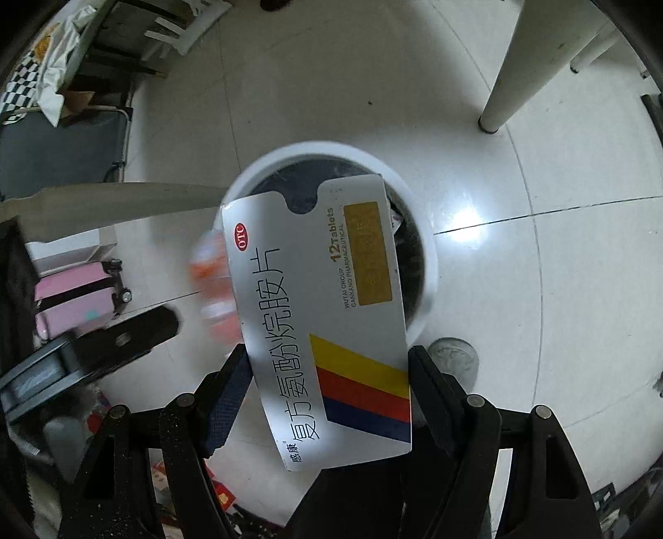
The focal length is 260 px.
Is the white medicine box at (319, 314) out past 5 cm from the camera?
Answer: Yes.
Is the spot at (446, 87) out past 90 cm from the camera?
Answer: No.
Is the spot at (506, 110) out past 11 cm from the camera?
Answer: Yes.
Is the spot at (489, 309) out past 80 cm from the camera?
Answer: No.
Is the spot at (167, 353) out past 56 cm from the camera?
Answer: Yes.
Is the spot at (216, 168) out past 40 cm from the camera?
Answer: Yes.
